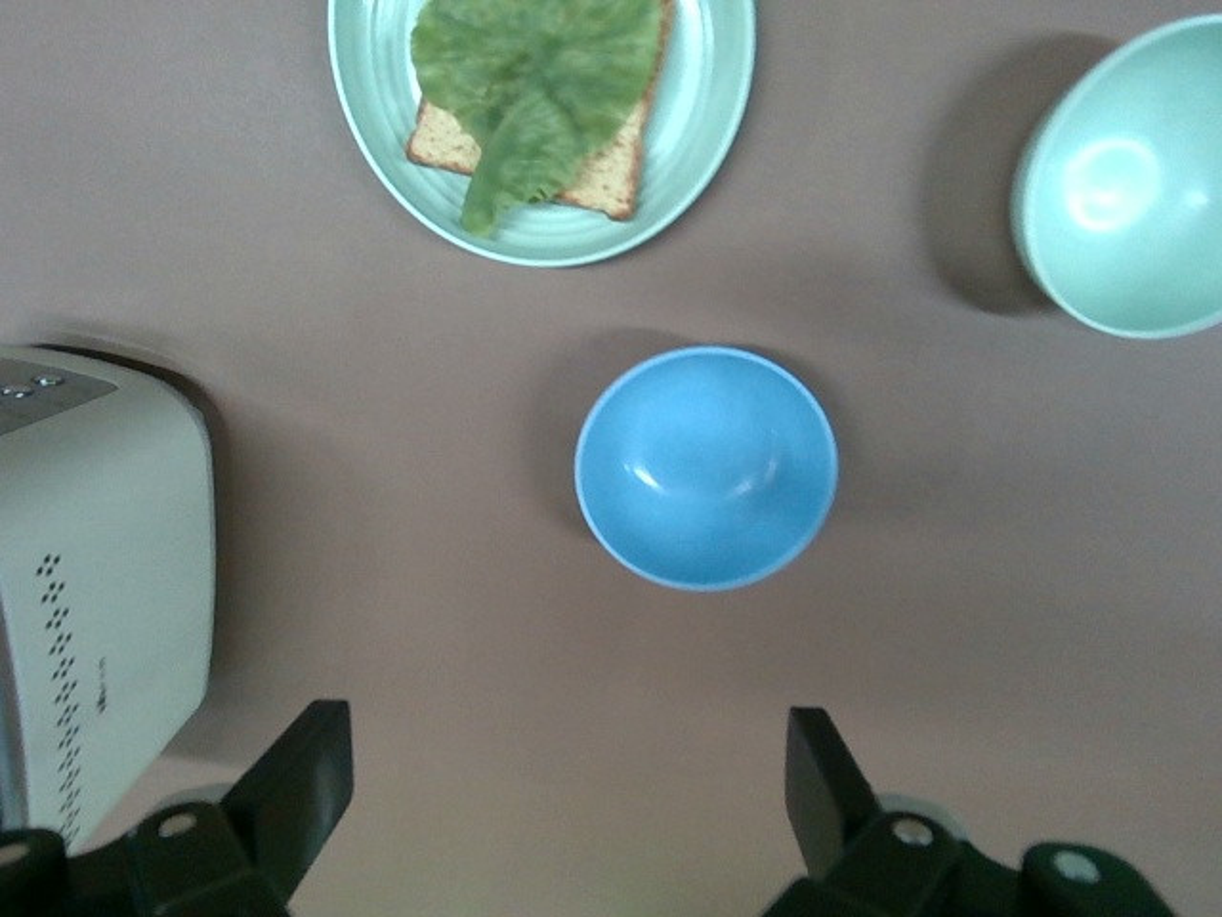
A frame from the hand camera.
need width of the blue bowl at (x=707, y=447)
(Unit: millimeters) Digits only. 134
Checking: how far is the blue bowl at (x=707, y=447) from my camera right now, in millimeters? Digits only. 434
